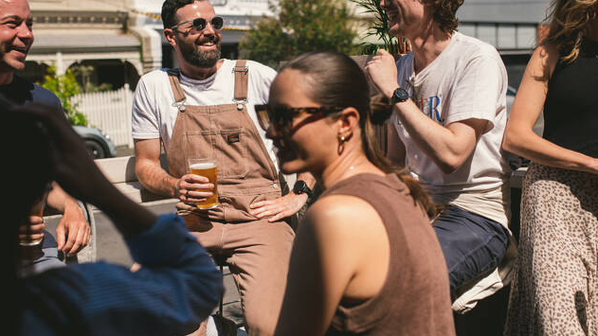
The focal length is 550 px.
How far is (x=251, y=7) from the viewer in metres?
25.5

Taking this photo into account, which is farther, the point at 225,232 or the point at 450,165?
the point at 225,232

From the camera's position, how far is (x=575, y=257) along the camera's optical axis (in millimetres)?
2339

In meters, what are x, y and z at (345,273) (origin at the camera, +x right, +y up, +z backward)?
(0.11, -0.26, -1.35)

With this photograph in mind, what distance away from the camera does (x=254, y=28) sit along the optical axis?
23.7 metres

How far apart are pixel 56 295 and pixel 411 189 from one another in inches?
42.8

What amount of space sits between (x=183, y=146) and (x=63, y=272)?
6.97ft

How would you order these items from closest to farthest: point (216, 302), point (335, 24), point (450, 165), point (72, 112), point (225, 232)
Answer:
point (216, 302), point (450, 165), point (225, 232), point (72, 112), point (335, 24)

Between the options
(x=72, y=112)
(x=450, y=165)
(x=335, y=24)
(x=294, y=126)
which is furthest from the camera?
(x=335, y=24)

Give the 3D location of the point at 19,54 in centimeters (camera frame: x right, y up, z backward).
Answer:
(-150, 61, -299)

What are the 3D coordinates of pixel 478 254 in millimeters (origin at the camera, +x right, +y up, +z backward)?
(782, -377, -2392)

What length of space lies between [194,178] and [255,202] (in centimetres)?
42

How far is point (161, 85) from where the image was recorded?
3.20 metres

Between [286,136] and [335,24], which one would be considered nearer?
[286,136]

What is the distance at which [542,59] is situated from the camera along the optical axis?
8.44ft

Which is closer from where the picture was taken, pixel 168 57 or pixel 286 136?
pixel 286 136

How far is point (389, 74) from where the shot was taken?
101 inches

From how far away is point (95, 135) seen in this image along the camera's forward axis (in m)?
13.1

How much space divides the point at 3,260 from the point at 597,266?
91.9 inches

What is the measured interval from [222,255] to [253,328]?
0.51 m

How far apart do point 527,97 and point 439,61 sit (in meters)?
0.45

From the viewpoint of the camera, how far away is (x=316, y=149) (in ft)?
5.52

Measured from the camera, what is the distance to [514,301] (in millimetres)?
2500
